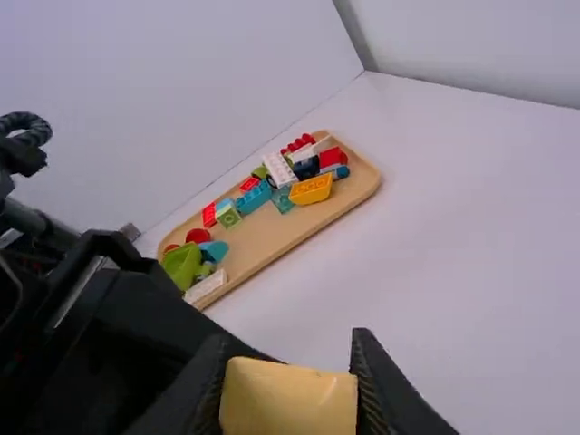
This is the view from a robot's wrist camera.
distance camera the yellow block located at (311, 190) Depth: 48.8 cm.
